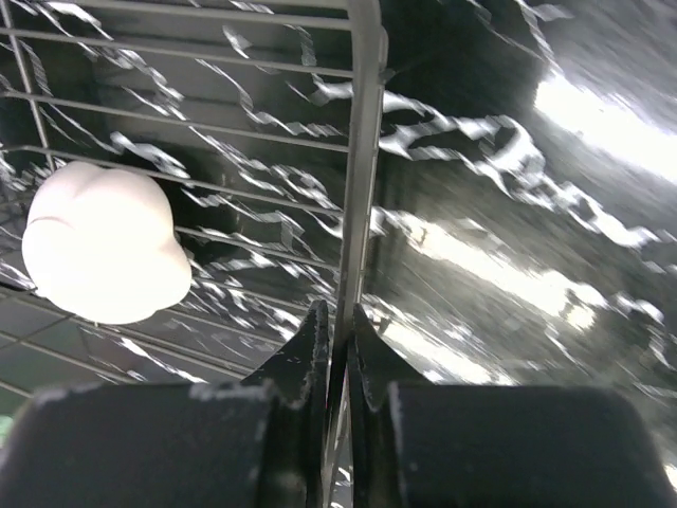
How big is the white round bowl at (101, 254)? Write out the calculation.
Real size ≈ 9.2 cm
Opposite edges: (72, 163), (128, 323)
Size in the image = √((128 - 72)² + (323 - 163)²) = 170 px
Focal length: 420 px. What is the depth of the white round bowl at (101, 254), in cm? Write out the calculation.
Distance from the camera = focal length × real size / size in the image = 420 × 9.2 / 170 = 22.7 cm
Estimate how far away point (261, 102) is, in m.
0.201
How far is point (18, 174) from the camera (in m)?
0.284
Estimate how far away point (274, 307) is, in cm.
26.5
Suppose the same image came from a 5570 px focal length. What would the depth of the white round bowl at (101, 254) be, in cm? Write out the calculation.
Distance from the camera = focal length × real size / size in the image = 5570 × 9.2 / 170 = 301.4 cm
